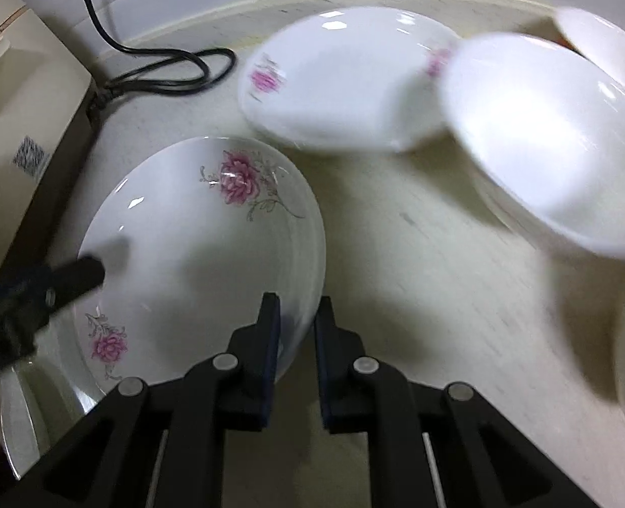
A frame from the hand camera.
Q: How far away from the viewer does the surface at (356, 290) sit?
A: 13 centimetres.
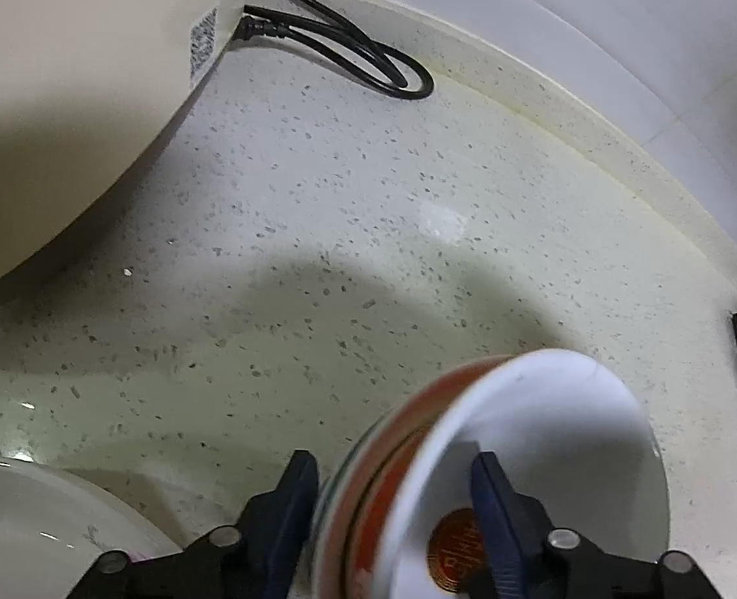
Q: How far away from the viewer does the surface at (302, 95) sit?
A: 21 centimetres.
